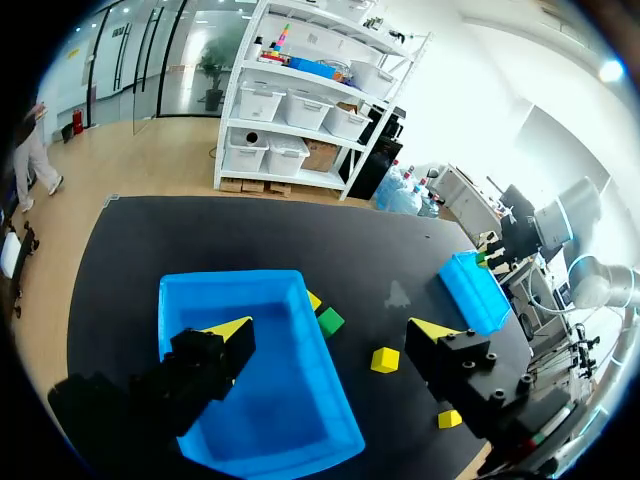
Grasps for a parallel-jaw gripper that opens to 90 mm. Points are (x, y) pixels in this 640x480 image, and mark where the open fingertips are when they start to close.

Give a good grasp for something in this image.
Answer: [[361, 353], [401, 370]]

